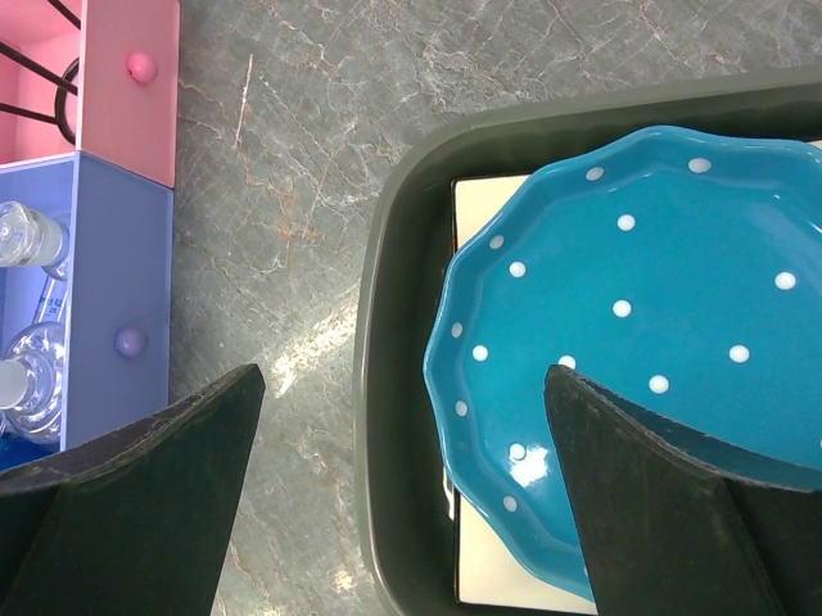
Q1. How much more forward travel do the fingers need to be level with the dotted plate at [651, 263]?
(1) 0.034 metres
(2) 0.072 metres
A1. (2) 0.072 metres

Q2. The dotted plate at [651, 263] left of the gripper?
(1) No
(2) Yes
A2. (1) No

